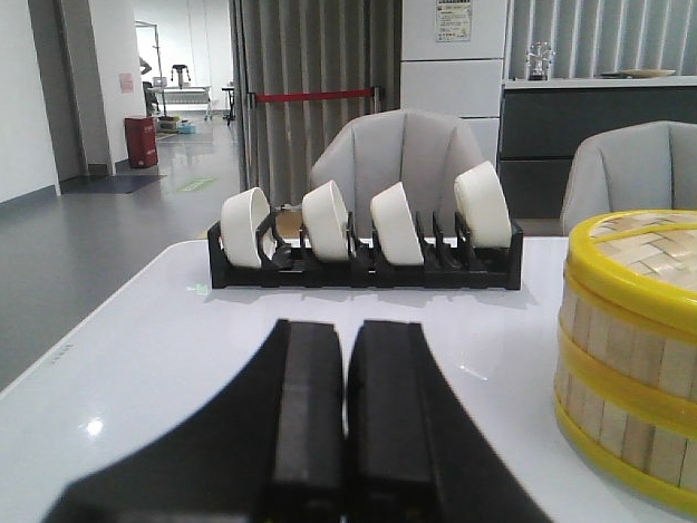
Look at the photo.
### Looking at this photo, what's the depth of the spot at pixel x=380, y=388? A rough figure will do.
about 4 in

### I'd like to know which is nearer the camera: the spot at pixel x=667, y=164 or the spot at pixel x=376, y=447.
the spot at pixel x=376, y=447

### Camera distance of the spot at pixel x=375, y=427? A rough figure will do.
about 4 in

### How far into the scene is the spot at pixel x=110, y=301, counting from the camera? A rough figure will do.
about 27 in

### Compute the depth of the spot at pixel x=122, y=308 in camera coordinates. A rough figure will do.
about 27 in

